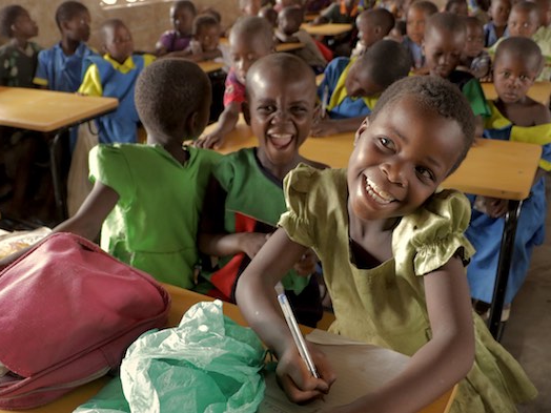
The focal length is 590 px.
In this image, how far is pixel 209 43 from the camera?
4225 millimetres

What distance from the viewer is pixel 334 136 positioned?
235 centimetres

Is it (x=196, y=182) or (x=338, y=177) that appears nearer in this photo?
(x=338, y=177)

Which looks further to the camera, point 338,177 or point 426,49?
point 426,49

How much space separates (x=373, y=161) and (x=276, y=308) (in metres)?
0.30

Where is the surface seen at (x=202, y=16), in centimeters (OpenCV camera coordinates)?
(-55, -142, 440)

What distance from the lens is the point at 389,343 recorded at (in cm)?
114

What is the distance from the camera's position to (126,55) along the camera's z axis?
342 centimetres

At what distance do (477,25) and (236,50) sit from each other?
2001mm

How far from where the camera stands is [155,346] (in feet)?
2.59

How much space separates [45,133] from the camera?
9.07 feet

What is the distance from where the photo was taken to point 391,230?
109 centimetres

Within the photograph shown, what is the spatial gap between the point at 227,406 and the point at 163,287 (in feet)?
1.24

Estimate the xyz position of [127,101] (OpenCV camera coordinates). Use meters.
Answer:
(-0.83, -0.59, 3.30)

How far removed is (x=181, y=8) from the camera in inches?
175

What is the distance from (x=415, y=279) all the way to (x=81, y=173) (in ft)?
8.02

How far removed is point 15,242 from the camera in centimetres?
123

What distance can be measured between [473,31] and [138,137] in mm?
2215

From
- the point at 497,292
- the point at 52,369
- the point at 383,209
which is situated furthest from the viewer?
the point at 497,292

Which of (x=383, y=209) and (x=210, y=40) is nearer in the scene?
(x=383, y=209)

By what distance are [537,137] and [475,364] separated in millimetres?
1559

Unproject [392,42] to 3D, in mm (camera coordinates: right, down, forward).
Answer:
(477, -667, 2407)

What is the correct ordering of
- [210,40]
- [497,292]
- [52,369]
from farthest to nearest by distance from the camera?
[210,40]
[497,292]
[52,369]
